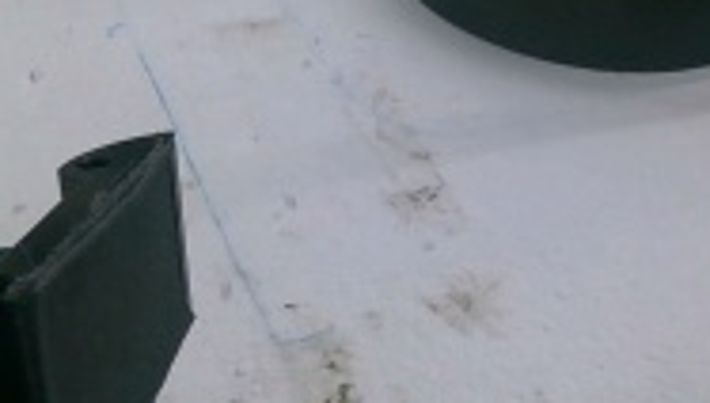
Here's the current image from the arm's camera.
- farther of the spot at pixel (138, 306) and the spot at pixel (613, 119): the spot at pixel (613, 119)
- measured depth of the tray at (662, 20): 0.259 meters
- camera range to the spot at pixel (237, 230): 0.212 meters
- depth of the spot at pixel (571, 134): 0.246 meters
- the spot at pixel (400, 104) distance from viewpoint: 0.254 meters
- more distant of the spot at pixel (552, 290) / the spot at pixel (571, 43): the spot at pixel (571, 43)
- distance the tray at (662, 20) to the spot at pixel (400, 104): 0.090 meters
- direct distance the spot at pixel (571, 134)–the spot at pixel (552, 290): 0.064 meters
